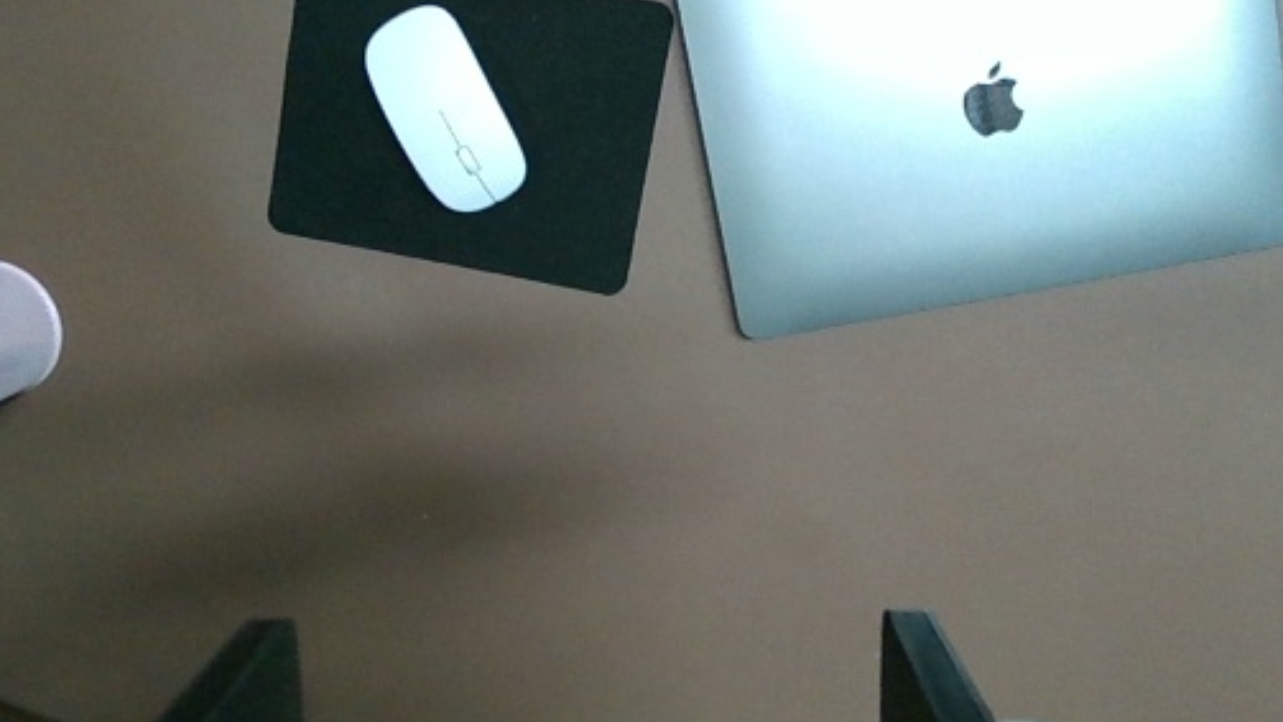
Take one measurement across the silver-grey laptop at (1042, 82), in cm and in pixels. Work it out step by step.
Physical size ≈ 29.9 cm
Edges: (707, 147), (1276, 38)
Size in pixels = sqrt((1276 - 707)^2 + (147 - 38)^2) = 579 px
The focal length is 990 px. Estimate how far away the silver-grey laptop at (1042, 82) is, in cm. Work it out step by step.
Depth = focal length * physical size / size in pixels = 990 * 29.9 / 579 = 51.1 cm
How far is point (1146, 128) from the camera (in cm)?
51.7
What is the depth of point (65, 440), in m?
0.581
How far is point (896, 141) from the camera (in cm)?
52.4
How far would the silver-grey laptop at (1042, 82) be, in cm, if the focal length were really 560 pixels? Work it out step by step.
Depth = focal length * physical size / size in pixels = 560 * 29.9 / 579 = 28.9 cm
